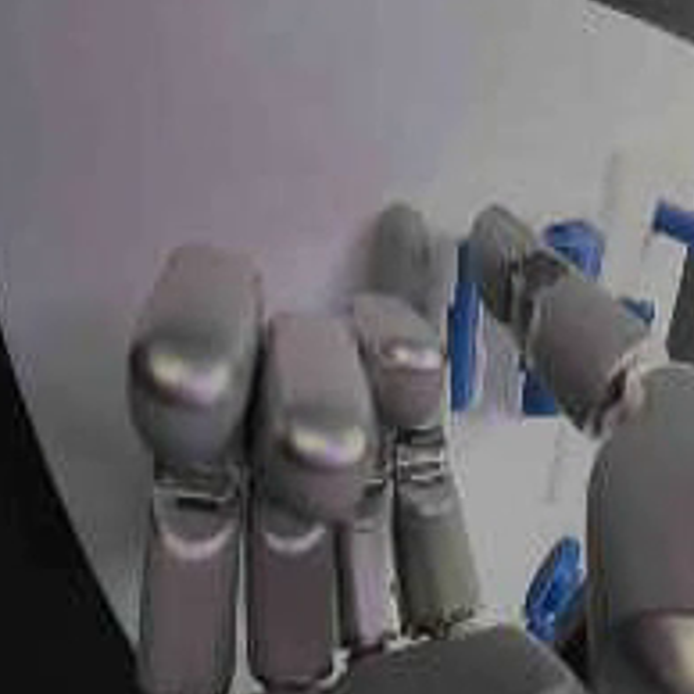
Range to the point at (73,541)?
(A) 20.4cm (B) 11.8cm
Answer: B
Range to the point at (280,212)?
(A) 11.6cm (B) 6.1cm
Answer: A
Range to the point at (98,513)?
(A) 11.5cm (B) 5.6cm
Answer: A
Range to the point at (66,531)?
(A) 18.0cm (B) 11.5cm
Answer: B
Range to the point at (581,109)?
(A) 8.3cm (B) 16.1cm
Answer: B
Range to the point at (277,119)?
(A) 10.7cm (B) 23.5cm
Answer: A
